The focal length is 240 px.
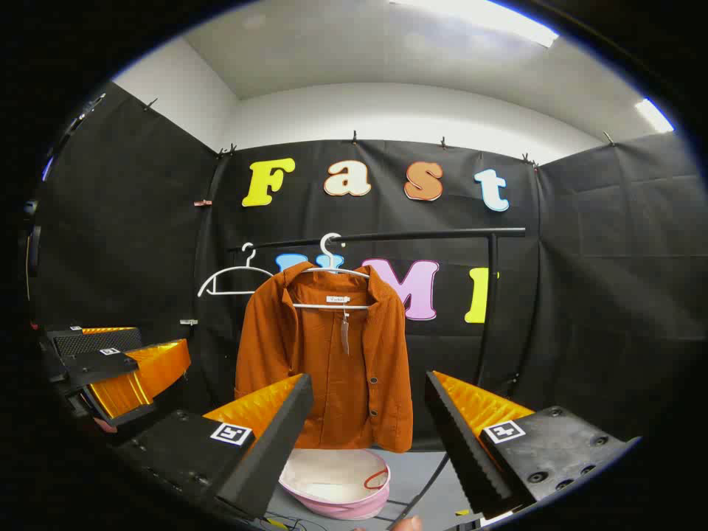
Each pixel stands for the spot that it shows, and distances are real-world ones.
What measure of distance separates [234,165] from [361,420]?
1.494 m

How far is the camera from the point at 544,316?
946mm

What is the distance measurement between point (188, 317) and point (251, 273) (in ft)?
1.450

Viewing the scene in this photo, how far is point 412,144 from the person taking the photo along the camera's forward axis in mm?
1137

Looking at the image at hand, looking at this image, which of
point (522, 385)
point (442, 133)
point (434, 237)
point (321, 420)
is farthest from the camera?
point (442, 133)

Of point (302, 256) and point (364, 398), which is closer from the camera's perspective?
point (364, 398)

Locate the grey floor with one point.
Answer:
(421, 469)

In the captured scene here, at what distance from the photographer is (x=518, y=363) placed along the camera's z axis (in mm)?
999

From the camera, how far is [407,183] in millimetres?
1108

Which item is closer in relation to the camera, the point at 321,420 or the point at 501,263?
the point at 321,420

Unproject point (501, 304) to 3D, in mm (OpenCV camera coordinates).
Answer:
(751, 226, 1020)

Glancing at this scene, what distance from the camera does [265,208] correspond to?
110.0 cm

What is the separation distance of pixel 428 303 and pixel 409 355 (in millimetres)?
290

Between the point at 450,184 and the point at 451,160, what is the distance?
0.622 feet

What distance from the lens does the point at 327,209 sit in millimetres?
1096

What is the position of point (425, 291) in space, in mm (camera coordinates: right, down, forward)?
(327, 135, 1036)

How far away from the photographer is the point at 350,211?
1.096 metres

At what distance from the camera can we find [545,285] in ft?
3.165
